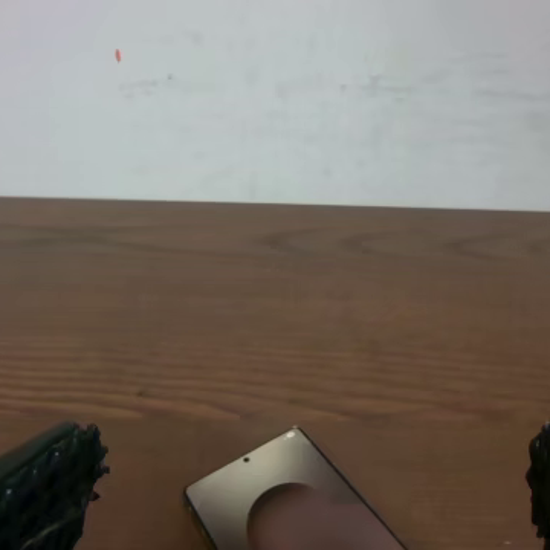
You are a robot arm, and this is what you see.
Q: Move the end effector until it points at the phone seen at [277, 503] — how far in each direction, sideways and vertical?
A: Getting the TCP in line with the phone seen at [277, 503] takes 0.021m left and 0.153m down.
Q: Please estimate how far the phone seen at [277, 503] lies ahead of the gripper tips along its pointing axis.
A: The axial distance from the jaws to the phone seen at [277, 503] is 0.113m.
